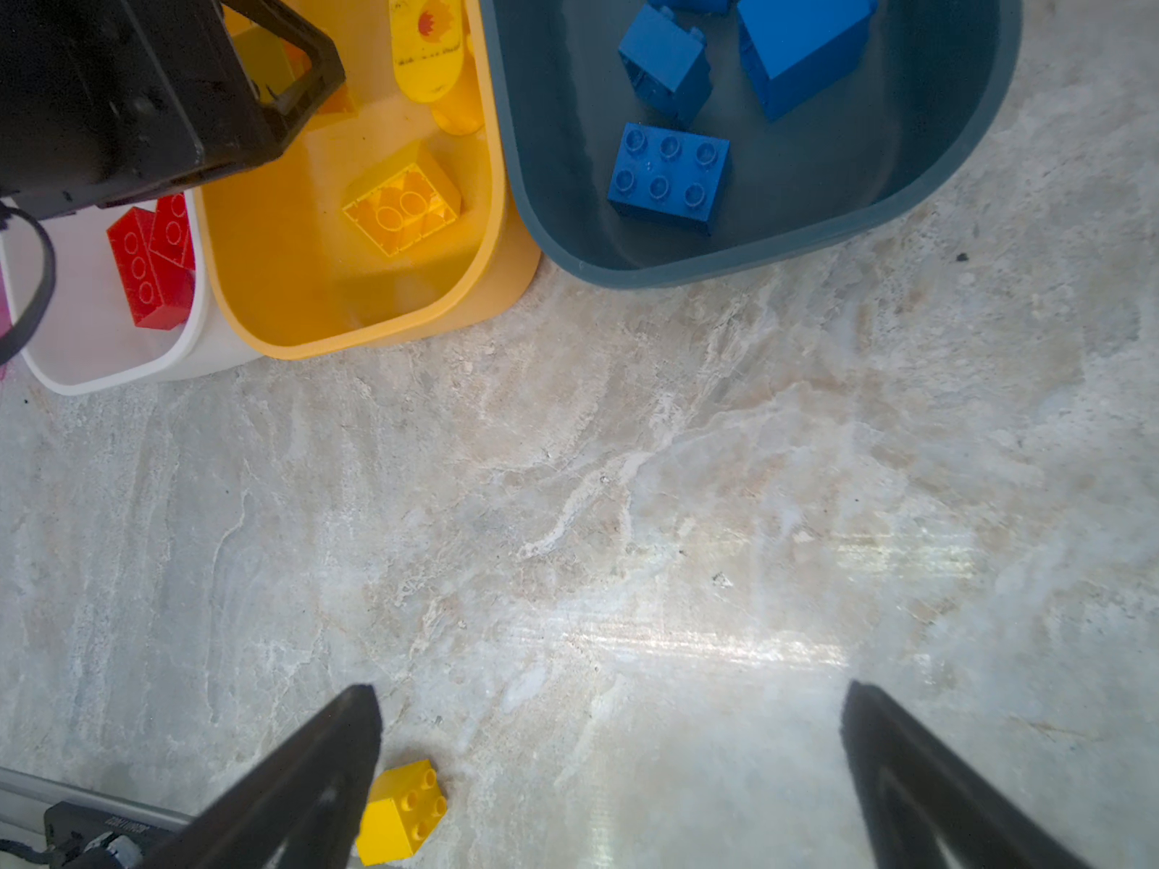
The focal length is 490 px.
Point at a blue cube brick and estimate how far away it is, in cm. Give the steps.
Position in the image: (670, 167)
Edges: (616, 165), (720, 188)
Span in the image = sqrt((720 - 616)^2 + (188 - 165)^2) = 107 px
True span ≈ 4.8 cm
Depth = focal length * true span / span in the image = 490 * 4.8 / 107 = 22.0 cm
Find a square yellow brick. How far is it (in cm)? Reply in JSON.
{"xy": [404, 812], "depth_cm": 27.0}
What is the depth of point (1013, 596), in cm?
20.2
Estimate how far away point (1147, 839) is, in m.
0.194
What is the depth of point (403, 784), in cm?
27.9
